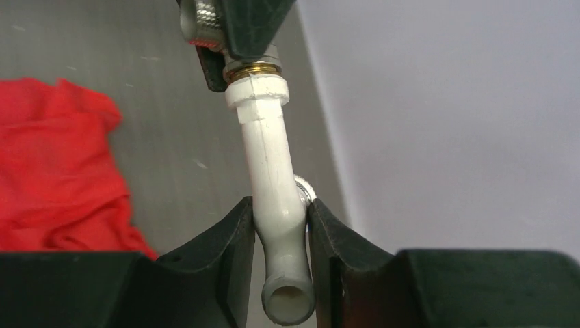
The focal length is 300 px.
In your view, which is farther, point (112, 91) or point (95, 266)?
point (112, 91)

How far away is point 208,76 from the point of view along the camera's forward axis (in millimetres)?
134

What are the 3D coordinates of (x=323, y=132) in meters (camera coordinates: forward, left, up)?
(0.696, -0.088, 0.083)

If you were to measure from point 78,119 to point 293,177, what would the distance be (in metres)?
0.370

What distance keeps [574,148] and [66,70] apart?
0.710 m

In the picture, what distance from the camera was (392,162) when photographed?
24.72 inches

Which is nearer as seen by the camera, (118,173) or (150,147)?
(118,173)

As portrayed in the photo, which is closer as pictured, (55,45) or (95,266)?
(95,266)

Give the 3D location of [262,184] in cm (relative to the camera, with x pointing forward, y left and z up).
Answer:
(11.8, 1.0, -0.7)

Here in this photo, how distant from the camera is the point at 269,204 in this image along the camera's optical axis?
11.7cm

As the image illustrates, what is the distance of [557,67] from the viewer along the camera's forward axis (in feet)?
1.352

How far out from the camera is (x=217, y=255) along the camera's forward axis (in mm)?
76

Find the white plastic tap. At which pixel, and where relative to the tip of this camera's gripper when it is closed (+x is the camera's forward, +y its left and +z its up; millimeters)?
(267,151), offset (-32, 4, 25)

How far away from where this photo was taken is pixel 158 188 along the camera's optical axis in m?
0.442

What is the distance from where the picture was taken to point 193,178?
0.478 metres

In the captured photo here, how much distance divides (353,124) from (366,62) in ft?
0.457

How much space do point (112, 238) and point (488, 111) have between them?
589mm

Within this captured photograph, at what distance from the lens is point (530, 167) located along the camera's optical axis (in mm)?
448
